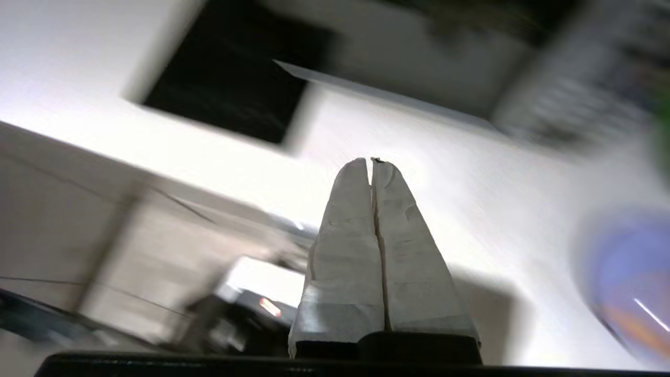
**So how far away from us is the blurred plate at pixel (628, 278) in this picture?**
0.466 m

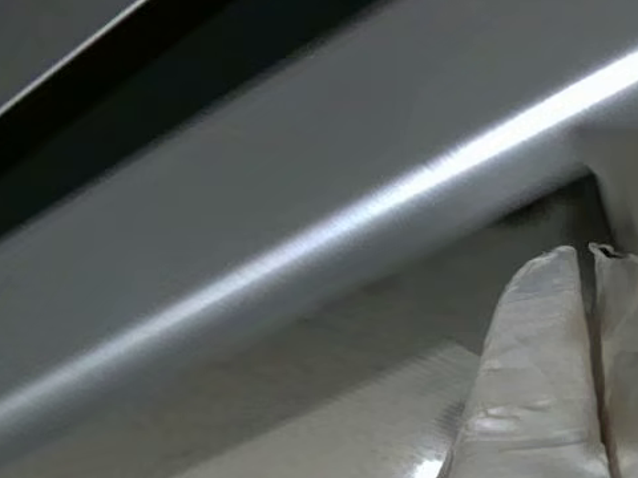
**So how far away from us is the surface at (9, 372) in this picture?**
0.142 m

